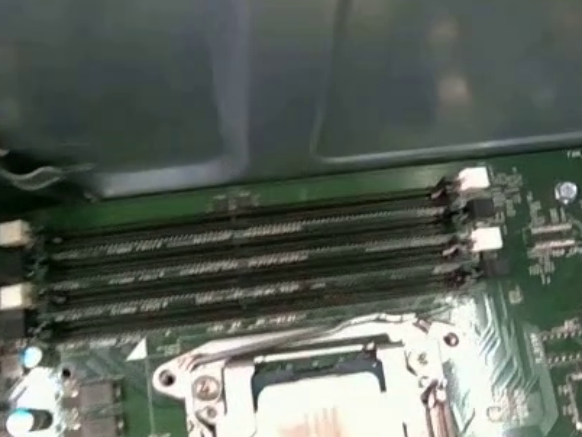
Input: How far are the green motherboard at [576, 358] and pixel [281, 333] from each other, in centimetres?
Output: 10 cm
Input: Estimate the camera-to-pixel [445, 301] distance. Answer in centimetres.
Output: 19 cm
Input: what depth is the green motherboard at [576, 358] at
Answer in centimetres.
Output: 19 cm
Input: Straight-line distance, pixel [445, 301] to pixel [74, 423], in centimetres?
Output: 13 cm
